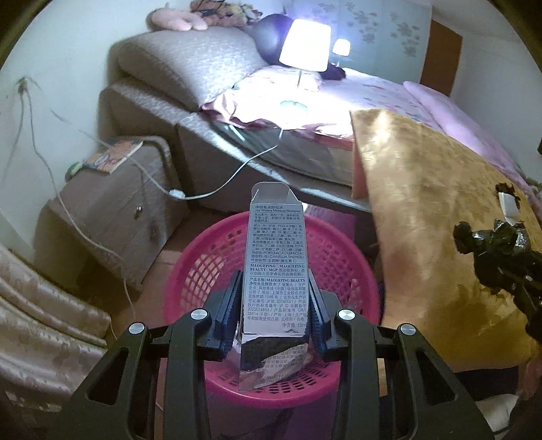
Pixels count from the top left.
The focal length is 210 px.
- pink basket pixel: x=352, y=271
